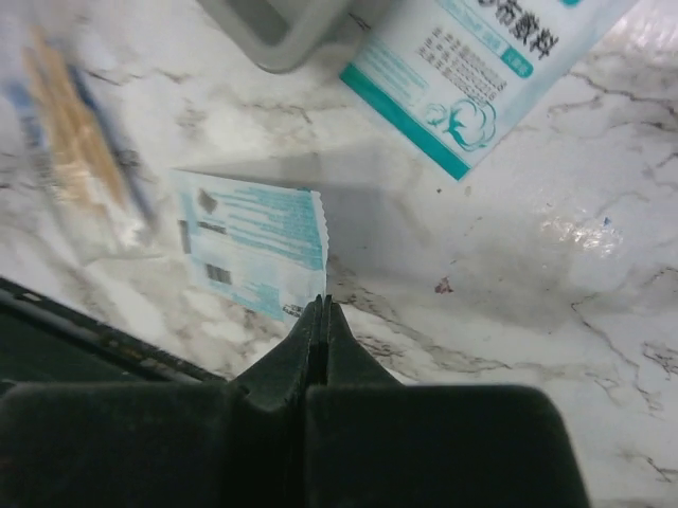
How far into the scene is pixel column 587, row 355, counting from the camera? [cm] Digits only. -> 17.0
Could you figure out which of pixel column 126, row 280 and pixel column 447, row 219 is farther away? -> pixel column 126, row 280
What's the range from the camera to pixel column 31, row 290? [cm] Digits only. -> 26.7
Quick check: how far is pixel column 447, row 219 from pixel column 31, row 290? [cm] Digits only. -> 26.7
